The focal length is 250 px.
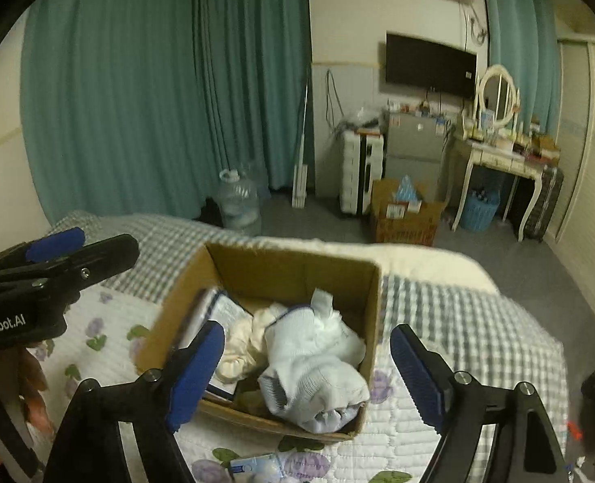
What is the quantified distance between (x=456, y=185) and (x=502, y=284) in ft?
2.89

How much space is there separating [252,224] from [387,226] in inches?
35.05

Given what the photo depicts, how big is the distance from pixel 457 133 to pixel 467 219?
26.64 inches

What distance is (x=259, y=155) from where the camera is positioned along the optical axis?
2.12m

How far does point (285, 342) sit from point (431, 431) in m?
0.20

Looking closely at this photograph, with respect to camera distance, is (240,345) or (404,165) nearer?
(240,345)

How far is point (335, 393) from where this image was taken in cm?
14.3

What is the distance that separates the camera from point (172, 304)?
0.25 m

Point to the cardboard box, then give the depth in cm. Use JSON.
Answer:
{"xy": [264, 269], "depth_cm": 31.3}

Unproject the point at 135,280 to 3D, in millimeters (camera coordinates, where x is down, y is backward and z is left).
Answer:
(68, -398, 307)

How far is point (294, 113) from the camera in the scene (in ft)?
6.18

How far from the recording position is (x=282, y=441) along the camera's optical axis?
0.707 ft

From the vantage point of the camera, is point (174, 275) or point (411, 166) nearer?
point (174, 275)

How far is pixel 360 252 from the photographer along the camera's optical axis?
1.671 ft

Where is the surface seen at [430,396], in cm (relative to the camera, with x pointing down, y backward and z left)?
(5.1, -6.3, -4.4)

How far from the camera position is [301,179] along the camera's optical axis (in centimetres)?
201.7

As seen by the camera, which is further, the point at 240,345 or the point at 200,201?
the point at 200,201

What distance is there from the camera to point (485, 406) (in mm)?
48

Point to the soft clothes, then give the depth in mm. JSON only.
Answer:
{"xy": [317, 362], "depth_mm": 172}
